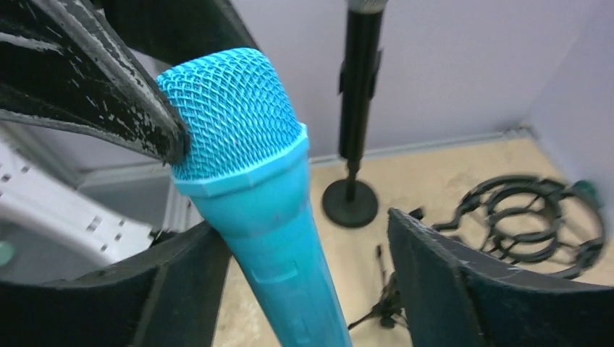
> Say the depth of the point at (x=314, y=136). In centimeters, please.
70 cm
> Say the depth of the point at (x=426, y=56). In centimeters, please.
59 cm
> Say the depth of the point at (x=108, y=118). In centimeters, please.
8 cm
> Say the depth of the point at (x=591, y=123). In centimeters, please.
59 cm
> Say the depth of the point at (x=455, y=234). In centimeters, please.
56 cm
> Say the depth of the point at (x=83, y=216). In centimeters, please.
35 cm
